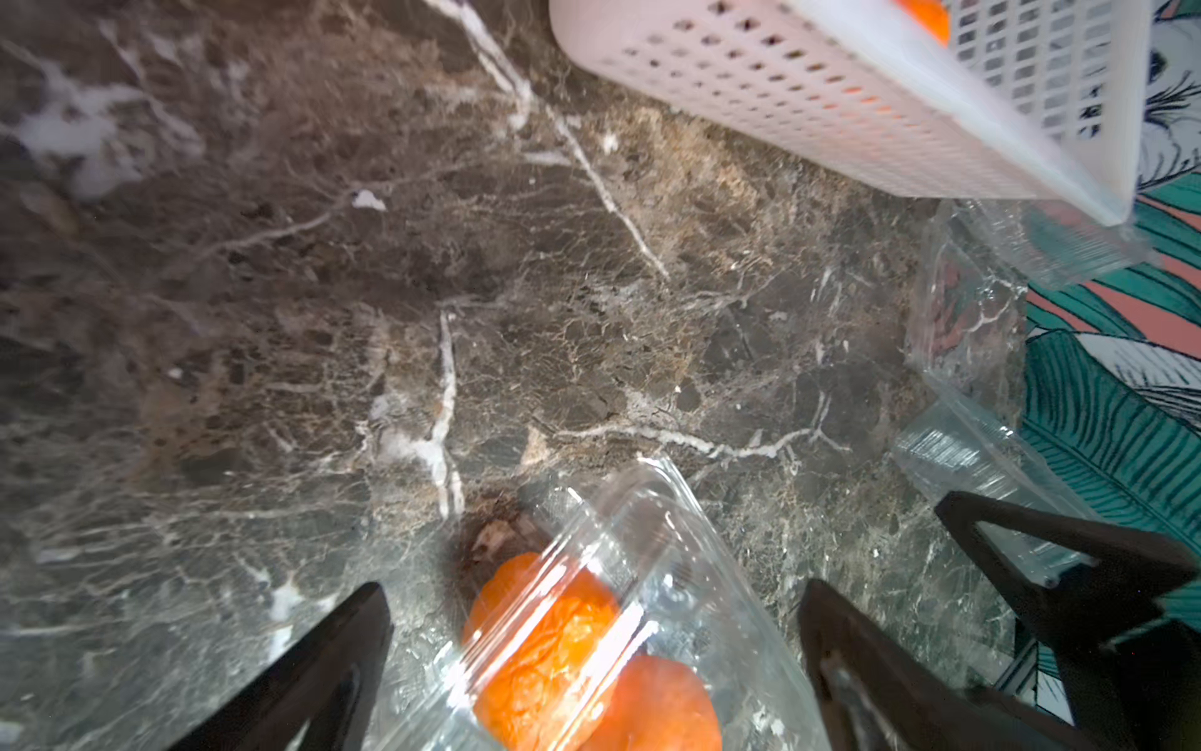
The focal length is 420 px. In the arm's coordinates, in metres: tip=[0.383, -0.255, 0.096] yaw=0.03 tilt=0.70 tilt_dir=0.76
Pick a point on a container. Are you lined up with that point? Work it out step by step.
Container: pixel (655, 513)
Where the gripper would land, going straight down: (481, 500)
Error right in the picture ≈ 0.086 m
Error up in the picture ≈ -0.022 m
Picture right, in the arm's axes = (cos(yaw), sin(yaw)) = (cos(0.03), sin(0.03)) = (1.000, 0.030)
Picture up, in the arm's axes = (-sin(yaw), cos(yaw)) = (-0.030, 1.000)
Move = error right · picture right + error up · picture up = 0.086 · (1.000, 0.030) + (-0.022) · (-0.030, 1.000) = (0.087, -0.019) m
Goal = tip + move = (0.383, -0.255) + (0.087, -0.019) = (0.470, -0.274) m
Distance to move = √(0.087² + (-0.019)²) = 0.089 m
Lined up (within 0.02 m)? 0.089 ≥ 0.02, so no
